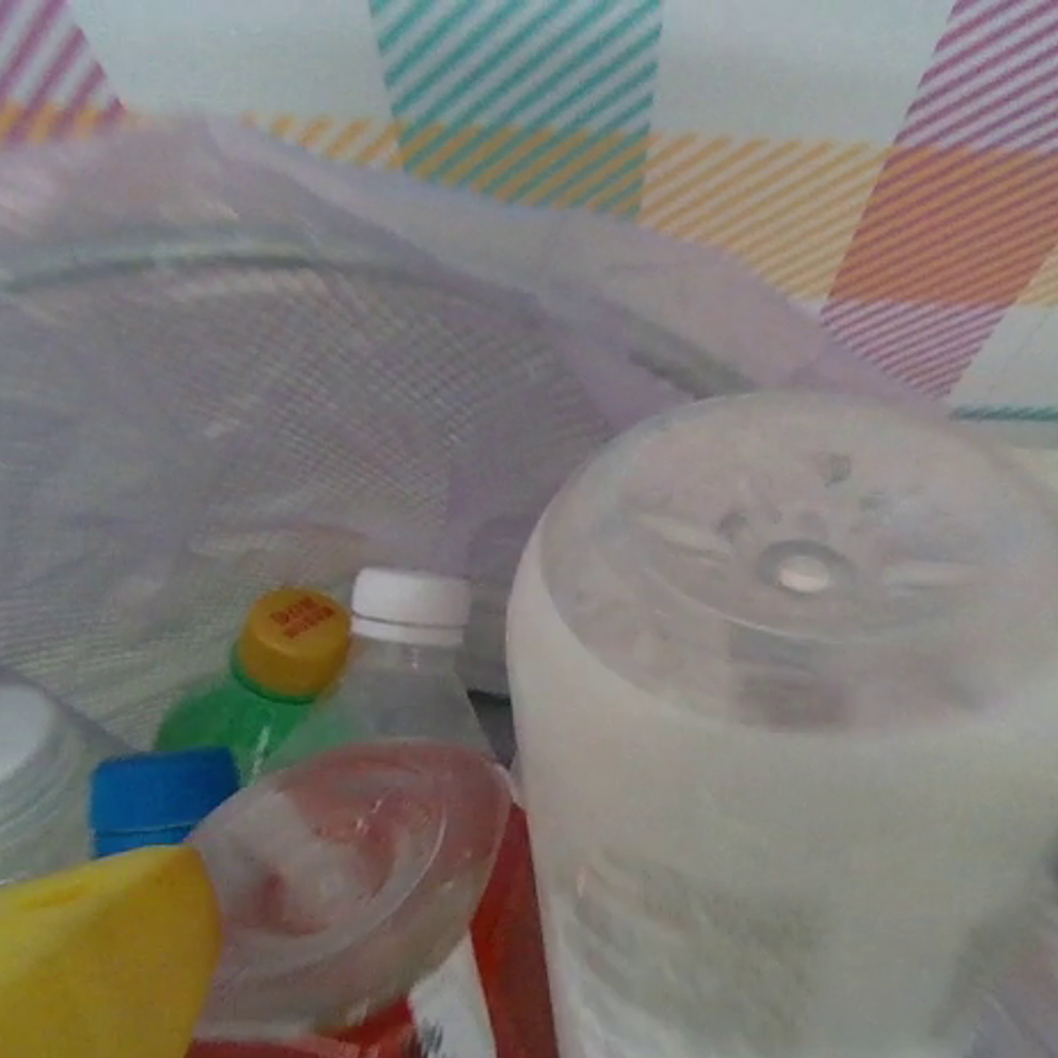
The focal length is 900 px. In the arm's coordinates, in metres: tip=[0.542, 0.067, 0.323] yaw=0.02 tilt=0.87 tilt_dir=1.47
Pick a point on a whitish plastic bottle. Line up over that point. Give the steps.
Whitish plastic bottle: pixel (809, 759)
Where the gripper would land: (663, 892)
Gap right in the picture ≈ 0.011 m
Gap up in the picture ≈ 0.011 m
Picture right, in the arm's axes = (cos(yaw), sin(yaw)) = (cos(0.02), sin(0.02)) = (1.000, 0.020)
Picture up, in the arm's axes = (-sin(yaw), cos(yaw)) = (-0.020, 1.000)
Move = gap right × picture right + gap up × picture up = 0.011 × (1.000, 0.020) + 0.011 × (-0.020, 1.000) = (0.011, 0.011) m
Target = tip + move = (0.542, 0.067) + (0.011, 0.011) = (0.553, 0.078) m
Length of the move = √(0.011² + 0.011²) = 0.016 m
Lined up before moving (within 0.02 m)? 0.016 < 0.02, so yes
